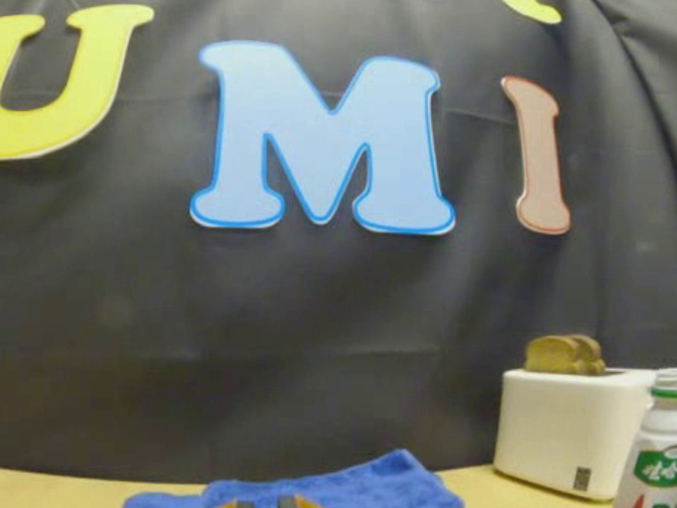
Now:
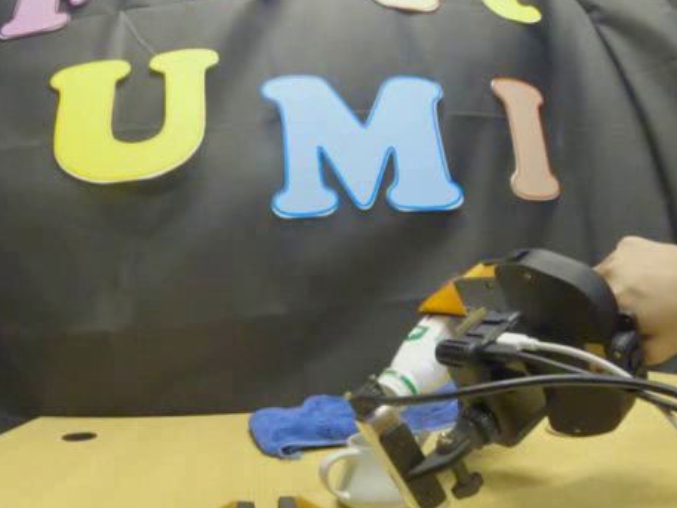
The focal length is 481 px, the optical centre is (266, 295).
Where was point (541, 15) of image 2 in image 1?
[560, 18]
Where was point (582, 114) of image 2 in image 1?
[601, 135]
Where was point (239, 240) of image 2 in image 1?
[143, 251]
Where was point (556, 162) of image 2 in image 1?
[569, 187]
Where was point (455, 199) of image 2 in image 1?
[444, 221]
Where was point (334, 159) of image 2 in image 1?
[284, 151]
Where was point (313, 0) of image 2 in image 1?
out of view
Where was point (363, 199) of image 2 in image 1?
[319, 209]
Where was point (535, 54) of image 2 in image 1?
[552, 57]
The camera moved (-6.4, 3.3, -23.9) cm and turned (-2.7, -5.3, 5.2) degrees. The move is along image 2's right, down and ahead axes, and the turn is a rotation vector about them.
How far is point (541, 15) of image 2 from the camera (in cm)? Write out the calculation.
Same point in image 1: (560, 18)
Lens distortion: too large to triangulate
Depth by eye ≈ 90.1 cm
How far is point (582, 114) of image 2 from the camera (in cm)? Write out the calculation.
Same point in image 1: (601, 135)
Lens distortion: too large to triangulate
Depth by eye ≈ 87.4 cm
